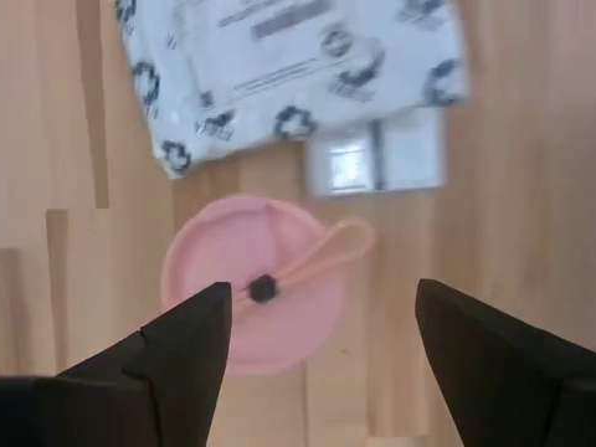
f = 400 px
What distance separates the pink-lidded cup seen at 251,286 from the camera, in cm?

18.7 cm

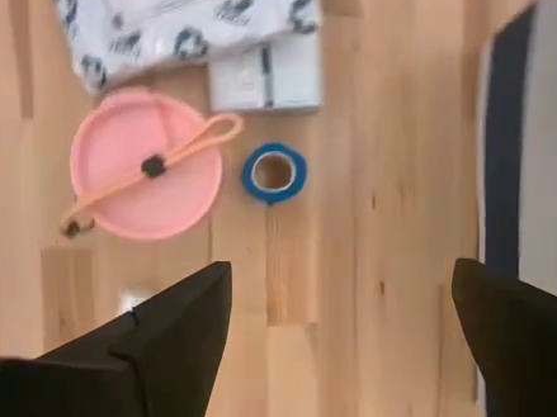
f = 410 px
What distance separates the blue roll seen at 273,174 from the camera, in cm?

31.4 cm

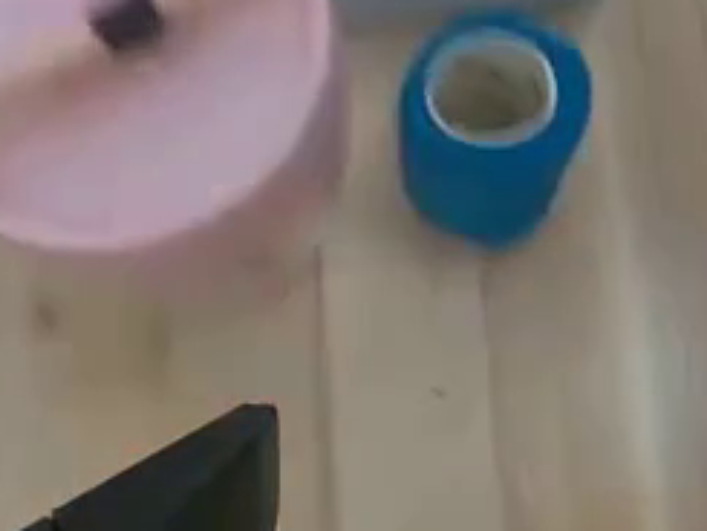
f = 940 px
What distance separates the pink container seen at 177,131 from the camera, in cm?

18.1 cm

